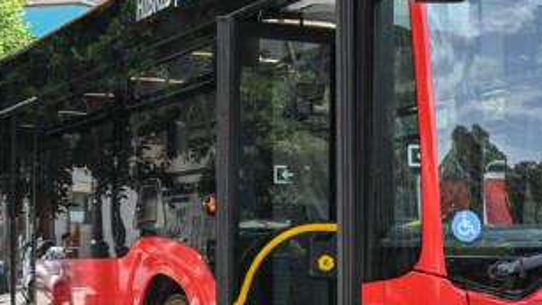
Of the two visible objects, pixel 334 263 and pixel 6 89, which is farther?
pixel 6 89

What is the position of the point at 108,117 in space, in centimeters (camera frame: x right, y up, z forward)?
(-115, 25, 944)

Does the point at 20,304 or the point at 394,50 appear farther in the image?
the point at 20,304

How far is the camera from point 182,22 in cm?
827

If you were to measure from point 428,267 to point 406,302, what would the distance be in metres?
0.20

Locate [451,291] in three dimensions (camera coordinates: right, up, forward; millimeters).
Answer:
(774, -601, 5607)

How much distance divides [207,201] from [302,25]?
1.22 m

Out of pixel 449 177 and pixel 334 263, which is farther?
pixel 334 263

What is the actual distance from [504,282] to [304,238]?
197 centimetres

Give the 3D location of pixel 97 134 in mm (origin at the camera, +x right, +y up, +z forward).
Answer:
(-1244, 128, 9601)

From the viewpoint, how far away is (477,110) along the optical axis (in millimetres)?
5758

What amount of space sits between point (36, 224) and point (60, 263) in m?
0.74

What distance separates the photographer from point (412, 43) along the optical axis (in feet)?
19.0

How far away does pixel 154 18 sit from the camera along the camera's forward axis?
8.75m

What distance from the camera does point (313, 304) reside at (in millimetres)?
7533

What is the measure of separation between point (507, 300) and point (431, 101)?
931 mm

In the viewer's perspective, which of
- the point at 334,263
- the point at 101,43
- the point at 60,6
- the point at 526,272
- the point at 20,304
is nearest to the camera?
the point at 526,272

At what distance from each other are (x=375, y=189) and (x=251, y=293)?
1.66 metres

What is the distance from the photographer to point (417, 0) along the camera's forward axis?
5502mm

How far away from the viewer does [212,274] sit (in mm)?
7534

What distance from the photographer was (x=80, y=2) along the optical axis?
121 feet

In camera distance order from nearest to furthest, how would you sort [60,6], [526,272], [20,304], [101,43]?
[526,272]
[101,43]
[20,304]
[60,6]

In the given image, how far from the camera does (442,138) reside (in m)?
5.71
